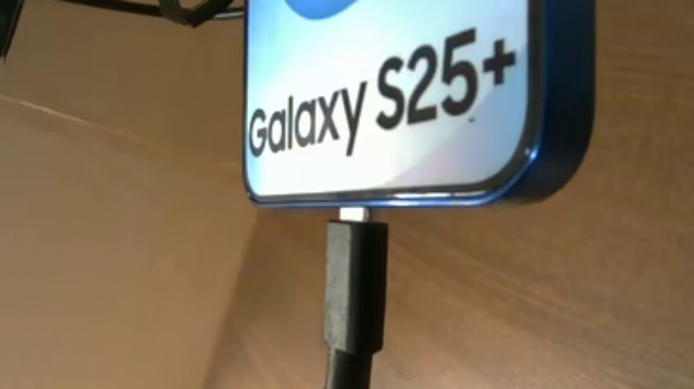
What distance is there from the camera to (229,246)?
896mm

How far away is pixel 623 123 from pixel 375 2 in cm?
37.2

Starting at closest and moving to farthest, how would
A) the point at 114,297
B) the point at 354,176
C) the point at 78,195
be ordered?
the point at 354,176 → the point at 78,195 → the point at 114,297

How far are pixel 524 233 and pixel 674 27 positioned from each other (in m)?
0.17

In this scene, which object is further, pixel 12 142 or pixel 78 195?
pixel 78 195

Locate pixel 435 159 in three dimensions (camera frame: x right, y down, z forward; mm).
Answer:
(10, -4, 68)

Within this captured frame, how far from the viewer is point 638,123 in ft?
1.29

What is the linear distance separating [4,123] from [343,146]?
30.39 inches

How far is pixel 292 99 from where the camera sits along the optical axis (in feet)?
0.32

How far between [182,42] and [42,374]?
492 millimetres

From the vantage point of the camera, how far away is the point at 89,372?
86.7 cm

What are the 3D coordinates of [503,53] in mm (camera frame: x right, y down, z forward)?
(16, -14, 61)

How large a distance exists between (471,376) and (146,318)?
1.849 ft

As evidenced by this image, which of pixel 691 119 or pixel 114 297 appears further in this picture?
pixel 114 297

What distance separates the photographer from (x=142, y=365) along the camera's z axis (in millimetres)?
894

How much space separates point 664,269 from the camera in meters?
0.35

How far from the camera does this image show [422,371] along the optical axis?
511 mm

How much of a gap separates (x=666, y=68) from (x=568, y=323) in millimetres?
176

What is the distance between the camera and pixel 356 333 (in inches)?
3.41

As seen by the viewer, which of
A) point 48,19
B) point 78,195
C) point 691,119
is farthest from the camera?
point 78,195

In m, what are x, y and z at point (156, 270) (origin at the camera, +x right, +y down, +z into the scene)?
(-0.267, 0.107, 0.862)

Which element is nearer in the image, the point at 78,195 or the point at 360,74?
the point at 360,74

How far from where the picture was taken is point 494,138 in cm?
6.2
